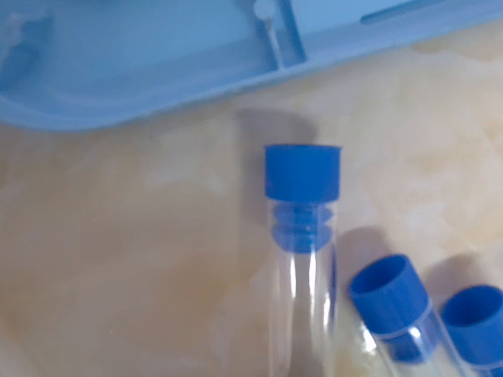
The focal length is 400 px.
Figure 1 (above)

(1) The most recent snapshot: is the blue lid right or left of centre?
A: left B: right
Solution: B
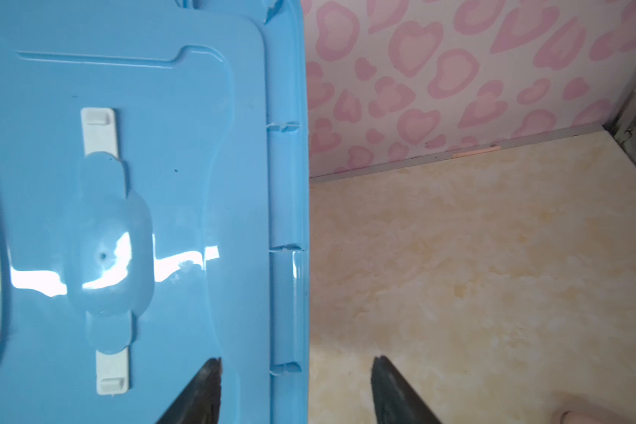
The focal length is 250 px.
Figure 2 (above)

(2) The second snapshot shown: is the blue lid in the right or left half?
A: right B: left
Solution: B
